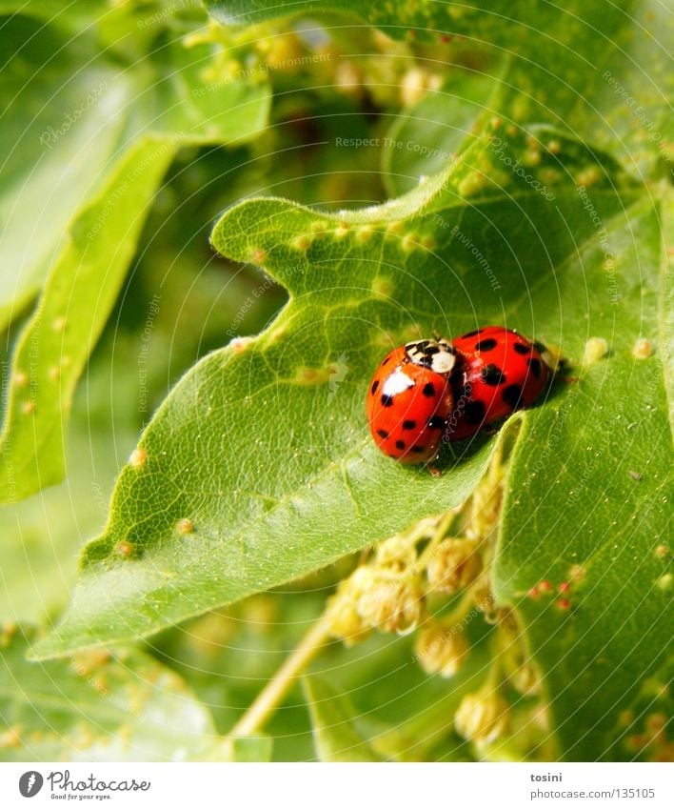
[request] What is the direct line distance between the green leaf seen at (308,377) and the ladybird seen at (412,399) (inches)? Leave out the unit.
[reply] 0.2
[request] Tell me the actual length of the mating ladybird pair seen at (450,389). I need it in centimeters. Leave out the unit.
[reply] 1.1
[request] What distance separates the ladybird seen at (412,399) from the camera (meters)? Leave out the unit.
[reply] 0.070
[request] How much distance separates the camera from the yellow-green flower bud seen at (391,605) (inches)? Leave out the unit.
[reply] 2.8
